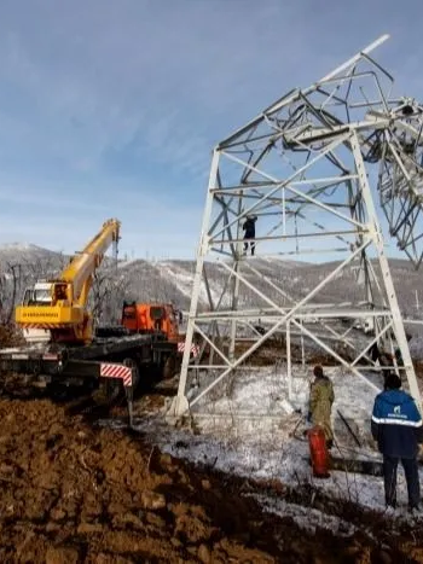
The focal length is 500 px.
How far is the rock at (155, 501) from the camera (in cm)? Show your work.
Edges: (141, 500), (166, 501)
Physical size ≈ 21.9 cm
Size in the image = √((166 − 141)² + (501 − 500)²) = 25 px
Distance from the camera = focal length × physical size ÷ size in the image = 500 × 21.9 ÷ 25 = 438.0 cm
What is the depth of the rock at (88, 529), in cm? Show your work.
Edges: (77, 528), (102, 529)
Physical size ≈ 19.3 cm
Size in the image = √((102 − 77)² + (529 − 528)²) = 25 px
Distance from the camera = focal length × physical size ÷ size in the image = 500 × 19.3 ÷ 25 = 386.0 cm
